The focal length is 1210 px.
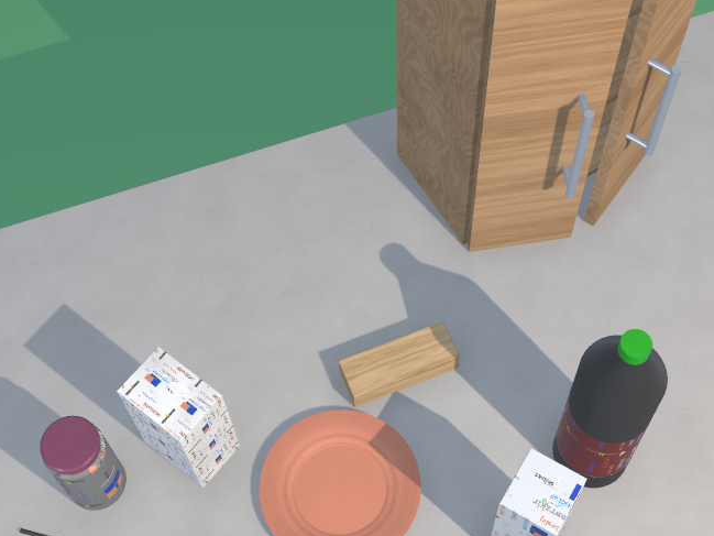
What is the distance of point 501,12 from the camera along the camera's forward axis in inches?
43.93

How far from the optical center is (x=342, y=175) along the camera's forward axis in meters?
1.593

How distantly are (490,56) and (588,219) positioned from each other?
42.5 centimetres

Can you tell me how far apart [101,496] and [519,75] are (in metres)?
0.651

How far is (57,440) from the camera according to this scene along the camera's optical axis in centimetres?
128.8

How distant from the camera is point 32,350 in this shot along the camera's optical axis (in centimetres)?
149.2

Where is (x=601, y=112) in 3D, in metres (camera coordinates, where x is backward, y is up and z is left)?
(-1.291, 0.166, -0.261)

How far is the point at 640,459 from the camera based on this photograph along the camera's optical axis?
4.608 feet

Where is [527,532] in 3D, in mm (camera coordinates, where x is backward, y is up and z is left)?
(-1221, -265, -171)

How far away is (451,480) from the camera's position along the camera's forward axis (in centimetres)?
140.0

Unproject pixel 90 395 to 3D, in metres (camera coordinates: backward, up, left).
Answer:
(-1.462, -0.153, 0.320)

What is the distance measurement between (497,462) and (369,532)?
6.71 inches

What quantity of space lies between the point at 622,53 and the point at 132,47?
1.631 meters

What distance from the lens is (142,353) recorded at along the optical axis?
58.48 inches

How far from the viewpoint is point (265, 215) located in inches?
61.79

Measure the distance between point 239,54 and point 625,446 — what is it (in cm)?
177.8

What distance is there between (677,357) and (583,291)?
0.138 meters

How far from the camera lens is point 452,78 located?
129.1 cm
